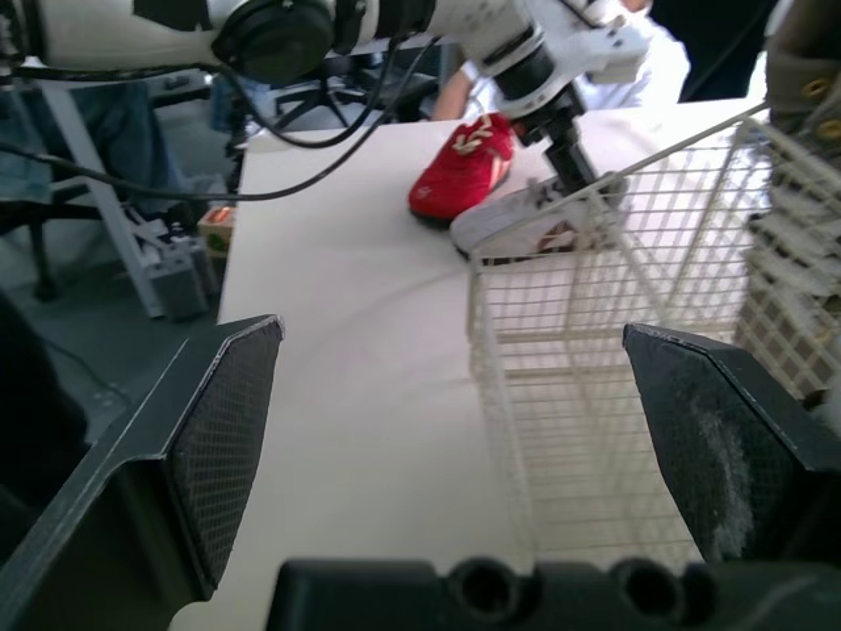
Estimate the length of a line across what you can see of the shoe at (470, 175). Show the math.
Actual size ≈ 6.9 cm
Endpoints: (439, 151), (492, 191)
Size in the image = √((492 - 439)² + (191 - 151)²) = 66 px
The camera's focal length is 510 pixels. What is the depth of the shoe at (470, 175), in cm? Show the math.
Depth = focal length · actual size / size in the image = 510 · 6.9 / 66 = 53.3 cm
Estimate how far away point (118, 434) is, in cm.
6.1
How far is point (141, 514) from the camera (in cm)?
5.9
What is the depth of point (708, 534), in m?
0.071
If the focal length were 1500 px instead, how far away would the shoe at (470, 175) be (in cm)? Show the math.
Depth = focal length · actual size / size in the image = 1500 · 6.9 / 66 = 156.8 cm
